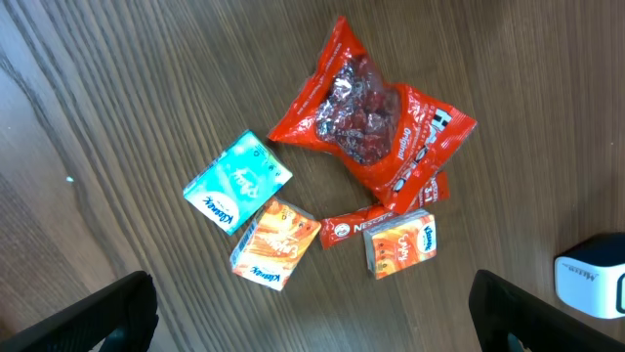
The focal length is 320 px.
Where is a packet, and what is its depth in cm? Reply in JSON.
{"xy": [283, 229], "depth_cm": 27.6}
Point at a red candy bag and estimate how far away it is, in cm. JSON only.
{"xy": [367, 120], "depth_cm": 26.6}
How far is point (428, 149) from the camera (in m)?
0.30
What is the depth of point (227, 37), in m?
0.25
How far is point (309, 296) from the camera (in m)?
0.34
